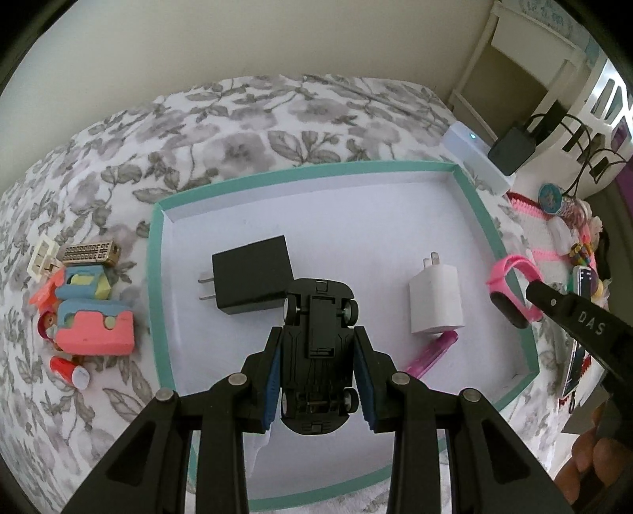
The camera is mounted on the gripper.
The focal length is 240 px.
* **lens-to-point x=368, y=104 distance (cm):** 27.5
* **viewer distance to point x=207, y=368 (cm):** 14.9
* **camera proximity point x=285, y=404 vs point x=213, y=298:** point x=285, y=404
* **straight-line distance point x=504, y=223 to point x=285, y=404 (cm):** 30.9
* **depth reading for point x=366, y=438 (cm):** 14.2
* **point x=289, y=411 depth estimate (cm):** 9.2
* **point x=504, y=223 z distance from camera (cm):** 23.2
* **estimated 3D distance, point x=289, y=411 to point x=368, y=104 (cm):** 35.6
